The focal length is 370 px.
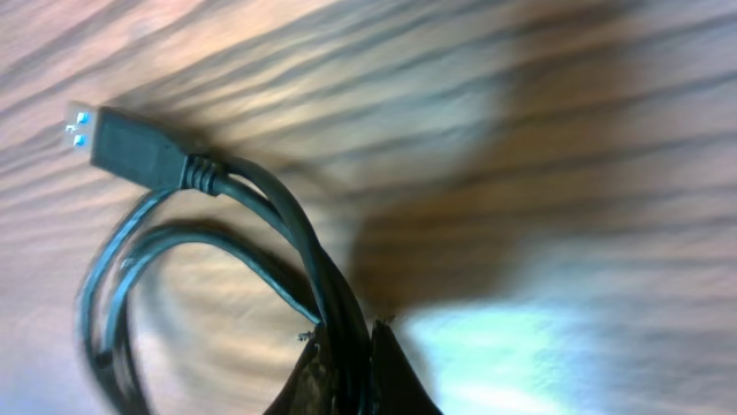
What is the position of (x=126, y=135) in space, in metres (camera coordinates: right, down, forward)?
(-0.063, -0.018, 0.097)

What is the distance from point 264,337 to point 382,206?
6.6 centimetres

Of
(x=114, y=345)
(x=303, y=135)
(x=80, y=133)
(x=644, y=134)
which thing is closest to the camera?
(x=644, y=134)

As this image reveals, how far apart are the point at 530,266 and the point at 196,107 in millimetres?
93

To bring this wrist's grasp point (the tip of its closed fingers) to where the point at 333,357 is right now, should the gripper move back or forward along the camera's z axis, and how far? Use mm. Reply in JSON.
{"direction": "back", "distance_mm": 20}

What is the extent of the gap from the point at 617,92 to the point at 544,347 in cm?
6.0

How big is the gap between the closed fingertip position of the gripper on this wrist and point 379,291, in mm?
14

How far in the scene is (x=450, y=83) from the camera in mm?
76

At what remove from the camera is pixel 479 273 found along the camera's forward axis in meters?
0.09

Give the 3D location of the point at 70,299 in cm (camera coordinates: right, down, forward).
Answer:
(-12.5, 4.0, 15.7)

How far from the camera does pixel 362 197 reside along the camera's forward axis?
9.3 centimetres

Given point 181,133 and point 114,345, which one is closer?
point 181,133

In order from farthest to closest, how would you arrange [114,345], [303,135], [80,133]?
[114,345], [80,133], [303,135]

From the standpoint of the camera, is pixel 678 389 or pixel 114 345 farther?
pixel 114 345

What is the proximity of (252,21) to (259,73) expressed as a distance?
1.1 cm

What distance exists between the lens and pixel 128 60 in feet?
0.33

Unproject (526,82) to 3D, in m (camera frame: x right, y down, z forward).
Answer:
(0.031, -0.024, 0.072)

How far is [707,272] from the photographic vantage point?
0.240 ft

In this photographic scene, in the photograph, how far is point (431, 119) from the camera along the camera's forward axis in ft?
0.26

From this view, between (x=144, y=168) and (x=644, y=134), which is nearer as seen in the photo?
(x=644, y=134)

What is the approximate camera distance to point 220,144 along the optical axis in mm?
101

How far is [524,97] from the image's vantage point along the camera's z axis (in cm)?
7.3

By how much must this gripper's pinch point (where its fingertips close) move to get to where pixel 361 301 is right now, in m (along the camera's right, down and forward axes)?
(-0.001, -0.008, 0.010)

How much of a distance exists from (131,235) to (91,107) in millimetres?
43

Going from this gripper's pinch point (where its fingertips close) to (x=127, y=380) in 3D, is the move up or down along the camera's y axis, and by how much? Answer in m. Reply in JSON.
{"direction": "down", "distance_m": 0.040}

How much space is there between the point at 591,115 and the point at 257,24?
0.07 meters

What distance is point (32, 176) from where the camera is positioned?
0.13 meters
